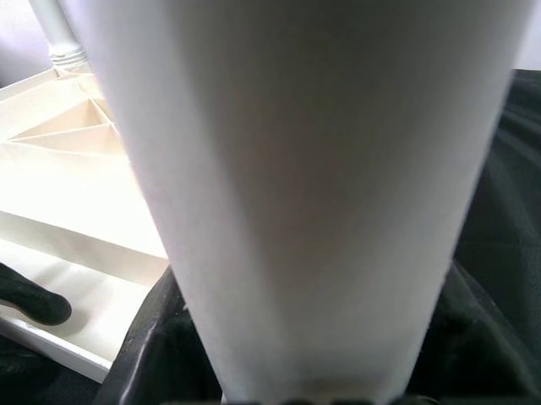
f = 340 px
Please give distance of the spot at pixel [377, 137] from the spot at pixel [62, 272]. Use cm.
27.1 cm
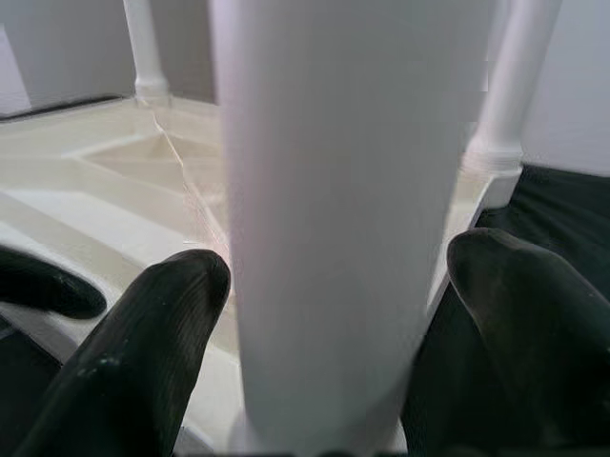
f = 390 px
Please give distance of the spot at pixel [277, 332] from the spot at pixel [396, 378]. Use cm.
2.8 cm
